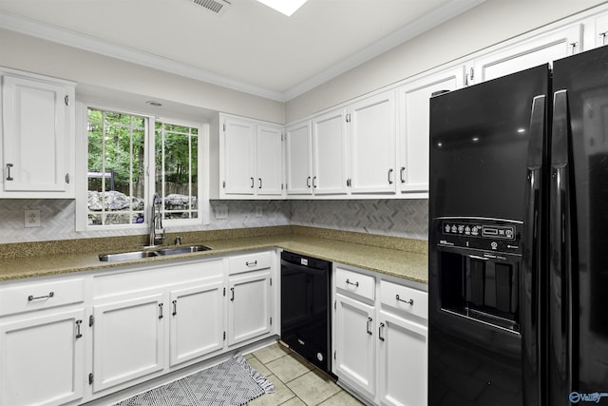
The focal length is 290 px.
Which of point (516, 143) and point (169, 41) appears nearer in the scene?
point (516, 143)

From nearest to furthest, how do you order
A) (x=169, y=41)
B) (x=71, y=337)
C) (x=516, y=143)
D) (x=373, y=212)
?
(x=516, y=143)
(x=71, y=337)
(x=169, y=41)
(x=373, y=212)

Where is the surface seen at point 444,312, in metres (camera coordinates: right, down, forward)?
(0.62, 0.48, 1.27)

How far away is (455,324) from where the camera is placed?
1229 millimetres

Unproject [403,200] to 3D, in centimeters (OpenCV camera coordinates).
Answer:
(84, -2, 244)

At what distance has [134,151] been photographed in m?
2.65

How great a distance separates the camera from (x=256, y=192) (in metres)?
3.00

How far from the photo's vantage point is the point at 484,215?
3.66 ft

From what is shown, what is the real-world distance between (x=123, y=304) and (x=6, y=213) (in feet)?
3.55

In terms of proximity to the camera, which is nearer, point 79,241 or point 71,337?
point 71,337

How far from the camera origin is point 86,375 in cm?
180

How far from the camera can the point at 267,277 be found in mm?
2629

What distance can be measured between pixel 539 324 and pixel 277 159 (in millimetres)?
2604

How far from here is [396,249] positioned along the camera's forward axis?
242cm

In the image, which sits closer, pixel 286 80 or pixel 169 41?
pixel 169 41

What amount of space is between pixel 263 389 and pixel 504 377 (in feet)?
5.08

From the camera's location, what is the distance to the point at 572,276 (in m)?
0.90

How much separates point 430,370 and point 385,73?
1.96m

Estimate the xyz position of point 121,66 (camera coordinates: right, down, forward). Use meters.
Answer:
(-1.43, -1.07, 2.26)

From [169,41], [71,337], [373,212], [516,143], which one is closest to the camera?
[516,143]

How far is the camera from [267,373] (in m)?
2.22

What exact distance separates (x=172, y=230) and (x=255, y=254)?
0.86 meters

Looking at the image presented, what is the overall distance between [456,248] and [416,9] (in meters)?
1.54
